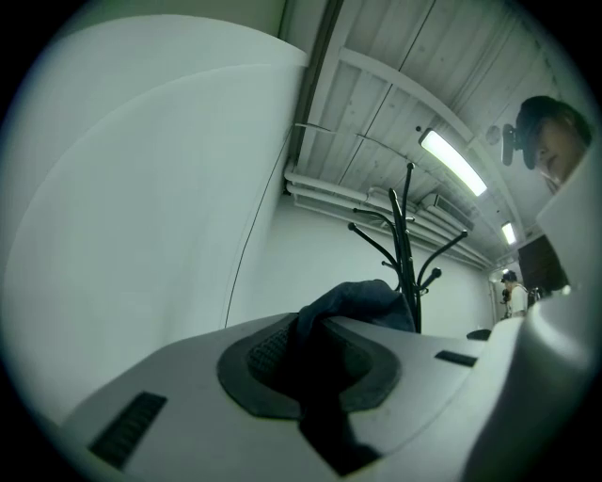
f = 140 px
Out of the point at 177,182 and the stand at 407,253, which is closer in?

The point at 177,182.

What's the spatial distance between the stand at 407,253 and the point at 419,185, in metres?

1.892 metres.

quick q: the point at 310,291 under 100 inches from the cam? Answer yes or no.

Yes.

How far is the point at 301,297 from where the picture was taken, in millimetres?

1386 millimetres.

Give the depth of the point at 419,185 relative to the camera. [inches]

59.9 inches.

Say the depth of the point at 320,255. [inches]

63.6 inches.

